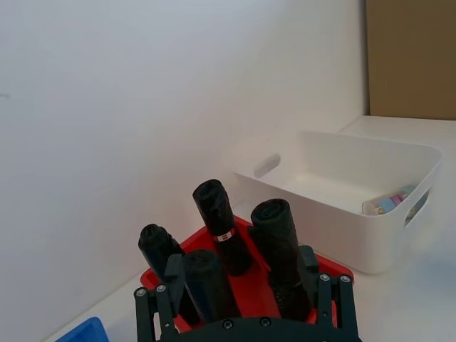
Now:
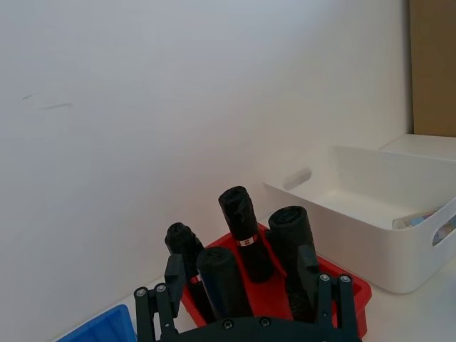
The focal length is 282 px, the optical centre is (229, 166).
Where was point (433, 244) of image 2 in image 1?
[404, 226]
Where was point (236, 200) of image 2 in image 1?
[212, 195]
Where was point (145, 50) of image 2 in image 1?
[98, 32]
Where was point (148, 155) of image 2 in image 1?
[109, 150]
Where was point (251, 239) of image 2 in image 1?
[229, 233]
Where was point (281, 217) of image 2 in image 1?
[263, 212]
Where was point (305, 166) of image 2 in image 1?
[274, 152]
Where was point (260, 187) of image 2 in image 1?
[230, 176]
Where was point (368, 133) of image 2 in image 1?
[330, 116]
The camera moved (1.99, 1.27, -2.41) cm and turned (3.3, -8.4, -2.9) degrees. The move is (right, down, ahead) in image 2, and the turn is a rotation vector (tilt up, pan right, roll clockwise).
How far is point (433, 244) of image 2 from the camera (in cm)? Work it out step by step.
Same point in image 1: (404, 226)
Lens distortion: small
Without the rotation = (404, 226) rotated by (-3.3, 8.4, 2.9) degrees = (467, 262)
Parallax in x = 467 - 433 = 34 px
Pixels from centre = 467 - 229 = 238 px
Depth = (focal length * move right - pixels from centre * move ahead) / parallax = (282 * 1.99 - 238 * (-2.41)) / 34 = (561.18 - (-573.58)) / 34 = 1134.76 / 34 = 33.4 cm
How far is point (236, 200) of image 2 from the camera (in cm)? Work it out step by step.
Same point in image 1: (212, 195)
Lens distortion: small
Without the rotation = (212, 195) rotated by (-3.3, 8.4, 2.9) degrees = (252, 212)
Parallax in x = 252 - 236 = 16 px
Pixels from centre = 252 - 229 = 23 px
Depth = (focal length * move right - pixels from centre * move ahead) / parallax = (282 * 1.99 - 23 * (-2.41)) / 16 = (561.18 - (-55.43)) / 16 = 616.61 / 16 = 38.5 cm
